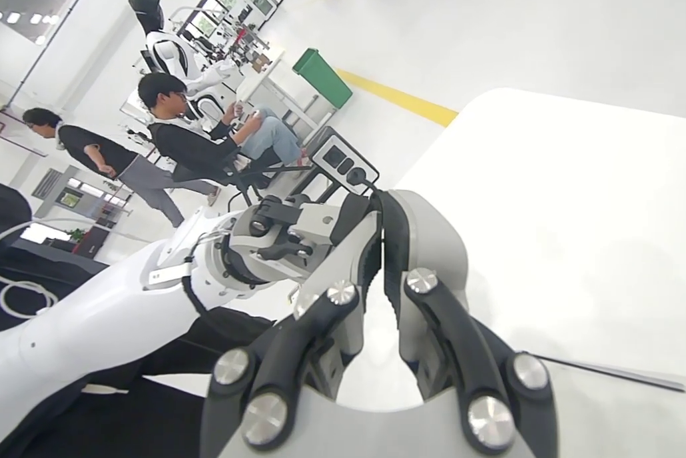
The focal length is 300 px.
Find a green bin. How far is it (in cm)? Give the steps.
Location: (312, 67)
Edge pixels: (301, 57), (347, 98)
Apparent size = √((347 - 301)² + (98 - 57)²) = 62 px
Real size ≈ 49.7 cm
Depth = focal length · real size / apparent size = 300 · 49.7 / 62 = 240.5 cm
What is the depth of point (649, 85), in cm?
101.4
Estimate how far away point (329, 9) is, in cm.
482.2
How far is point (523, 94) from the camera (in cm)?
43.2
